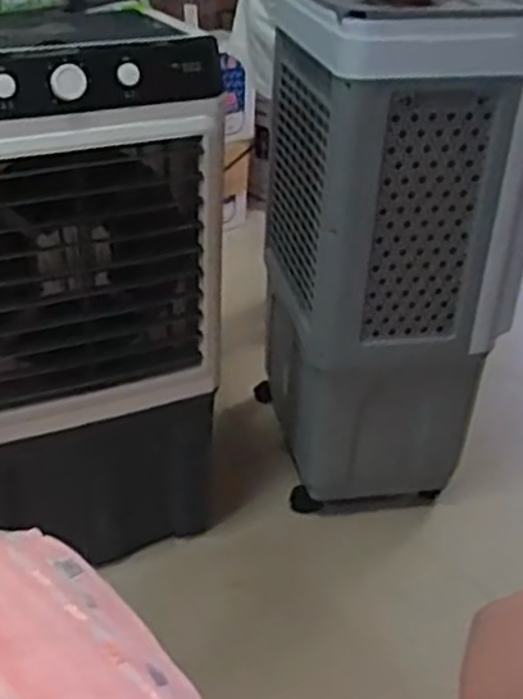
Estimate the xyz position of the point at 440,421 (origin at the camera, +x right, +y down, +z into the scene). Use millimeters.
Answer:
(300, 119, 1405)

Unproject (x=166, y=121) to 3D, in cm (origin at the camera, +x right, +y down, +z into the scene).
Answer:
(-12.2, -28.9, 100.0)

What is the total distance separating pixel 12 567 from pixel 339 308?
686 millimetres

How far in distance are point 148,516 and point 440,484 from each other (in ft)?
1.71

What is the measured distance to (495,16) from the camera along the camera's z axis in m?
1.05

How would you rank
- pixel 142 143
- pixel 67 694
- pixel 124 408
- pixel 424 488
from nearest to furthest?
pixel 67 694
pixel 142 143
pixel 124 408
pixel 424 488

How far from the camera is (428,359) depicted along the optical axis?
1327 mm

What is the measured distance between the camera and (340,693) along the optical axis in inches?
45.28

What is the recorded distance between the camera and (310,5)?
119.5 cm

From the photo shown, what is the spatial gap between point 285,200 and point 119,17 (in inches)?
38.83

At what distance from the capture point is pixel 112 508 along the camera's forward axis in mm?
1286

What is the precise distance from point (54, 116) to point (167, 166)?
177 mm

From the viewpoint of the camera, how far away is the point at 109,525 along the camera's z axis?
50.91 inches

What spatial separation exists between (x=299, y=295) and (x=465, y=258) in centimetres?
28.2

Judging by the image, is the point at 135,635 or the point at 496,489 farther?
the point at 496,489

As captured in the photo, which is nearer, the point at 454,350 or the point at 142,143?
the point at 142,143

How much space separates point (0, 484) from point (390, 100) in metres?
0.77

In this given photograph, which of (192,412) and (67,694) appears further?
(192,412)

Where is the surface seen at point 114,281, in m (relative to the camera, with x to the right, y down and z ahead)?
(-0.212, -0.099, 1.141)

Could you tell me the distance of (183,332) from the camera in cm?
120.9

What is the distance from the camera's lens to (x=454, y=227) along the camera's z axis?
1.20m

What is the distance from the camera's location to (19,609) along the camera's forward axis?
2.177ft

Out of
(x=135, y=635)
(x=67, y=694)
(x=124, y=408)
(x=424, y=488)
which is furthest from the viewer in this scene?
(x=424, y=488)
